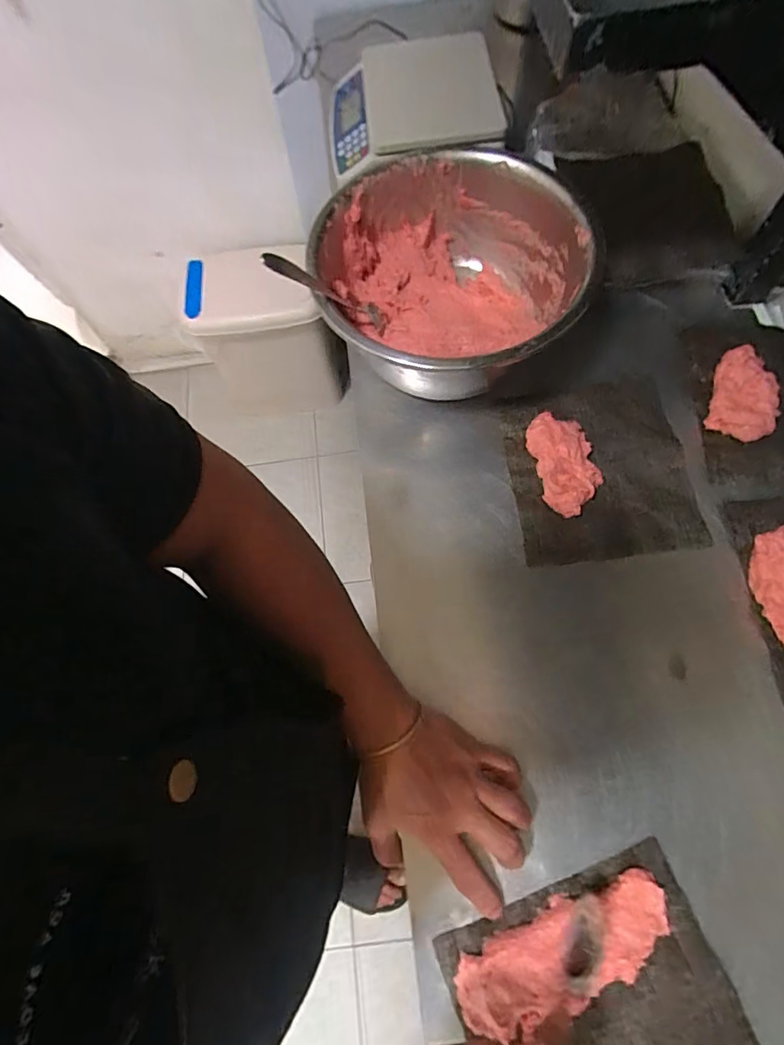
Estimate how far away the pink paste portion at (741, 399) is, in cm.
54.1
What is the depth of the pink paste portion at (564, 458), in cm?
53.1
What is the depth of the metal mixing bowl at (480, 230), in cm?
55.6
